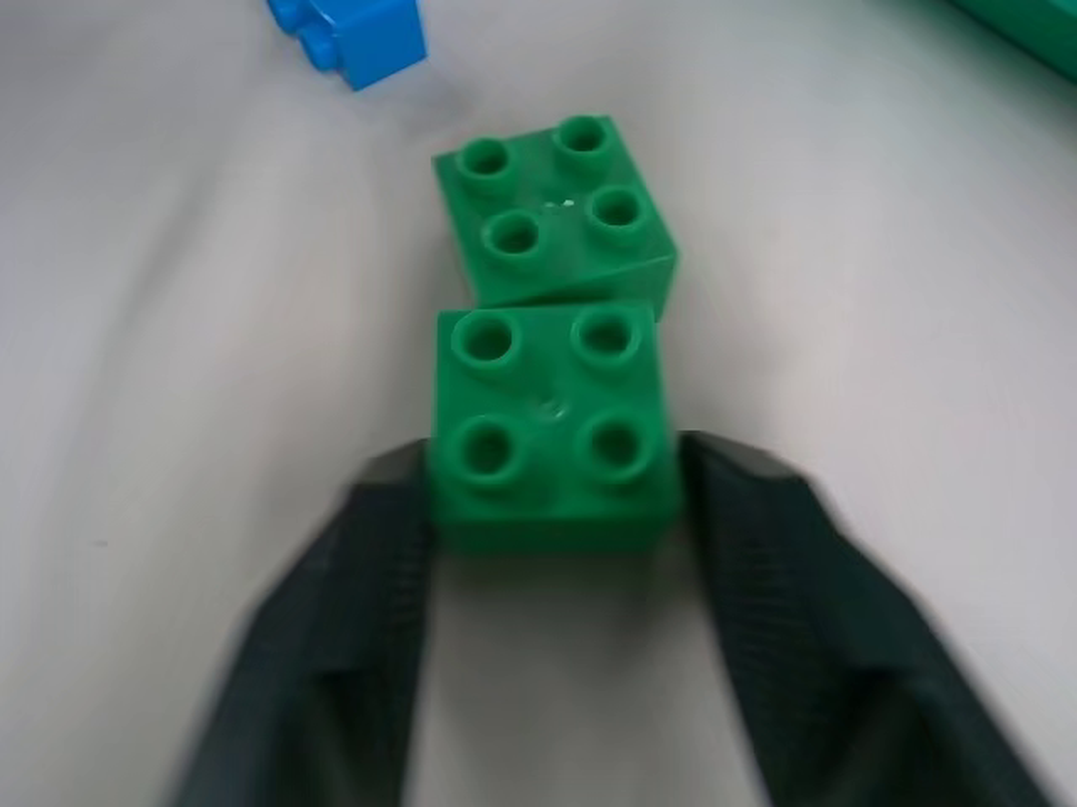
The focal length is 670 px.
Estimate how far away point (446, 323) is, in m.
0.097
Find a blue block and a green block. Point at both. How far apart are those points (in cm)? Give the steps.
Blue block: pixel (367, 41), depth ≈ 14.0 cm
Green block: pixel (551, 454), depth ≈ 8.7 cm
Offset in the image plane ≈ 9.2 cm
Depth offset = 14.0 - 8.7 = 5.3 cm
Total distance = sqrt(offset in the image plane^2 + depth offset^2) = sqrt(9.2^2 + 5.3^2) = 10.6 cm
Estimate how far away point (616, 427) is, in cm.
8.6
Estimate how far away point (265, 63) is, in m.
0.156
